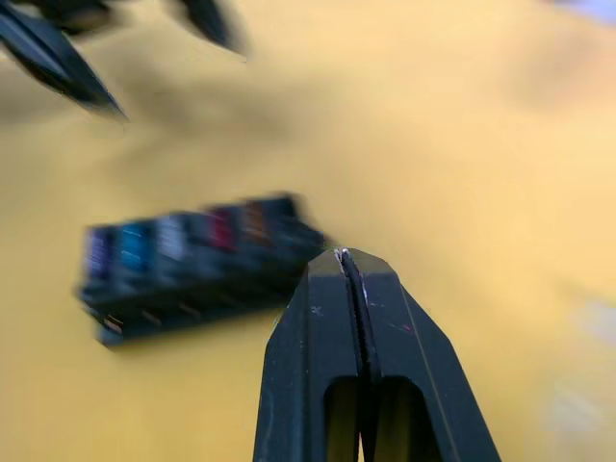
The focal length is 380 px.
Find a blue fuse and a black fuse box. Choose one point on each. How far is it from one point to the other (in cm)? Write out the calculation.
Blue fuse: pixel (136, 249), depth ≈ 15.4 cm
Black fuse box: pixel (178, 269), depth ≈ 15.0 cm
Offset across the image ≈ 2.1 cm
Depth offset = 15.4 − 15.0 = 0.4 cm
Straight-line distance = √(offset across the image² + depth offset²) = √(2.1² + 0.4²) = 2.1 cm
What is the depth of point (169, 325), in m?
0.16
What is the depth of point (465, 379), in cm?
6.0
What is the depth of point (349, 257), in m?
0.09
